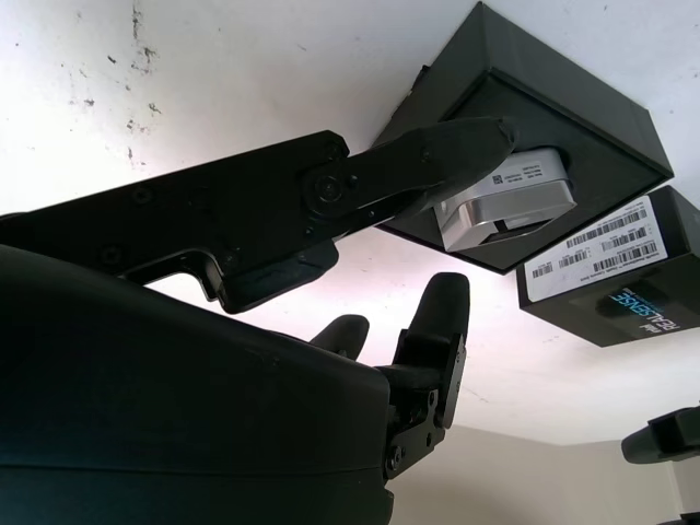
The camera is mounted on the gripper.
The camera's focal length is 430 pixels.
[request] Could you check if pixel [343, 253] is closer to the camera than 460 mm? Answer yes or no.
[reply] Yes
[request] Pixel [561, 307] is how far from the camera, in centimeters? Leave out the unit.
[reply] 25.1
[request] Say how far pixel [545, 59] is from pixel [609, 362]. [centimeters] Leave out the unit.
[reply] 37.2
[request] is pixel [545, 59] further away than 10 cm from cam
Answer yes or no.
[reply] Yes
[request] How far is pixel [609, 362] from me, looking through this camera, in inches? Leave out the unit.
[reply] 16.6
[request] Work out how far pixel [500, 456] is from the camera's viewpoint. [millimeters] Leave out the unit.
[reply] 995
